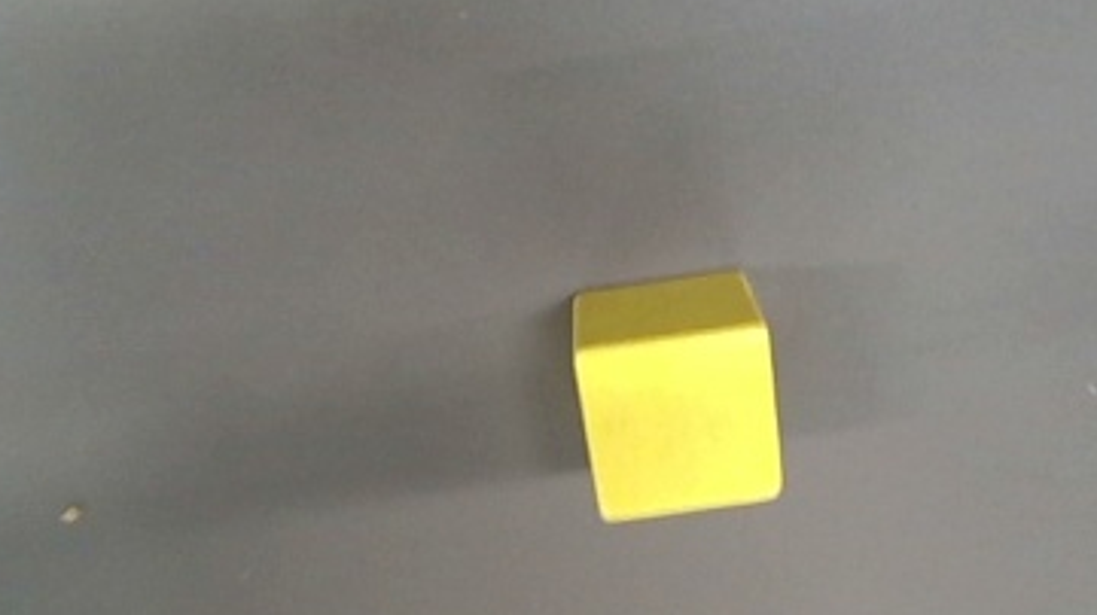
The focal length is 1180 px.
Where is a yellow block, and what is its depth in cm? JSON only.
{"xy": [668, 354], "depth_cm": 29.6}
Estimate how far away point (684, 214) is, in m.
0.330
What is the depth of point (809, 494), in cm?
36.6
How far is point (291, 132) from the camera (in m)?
0.320
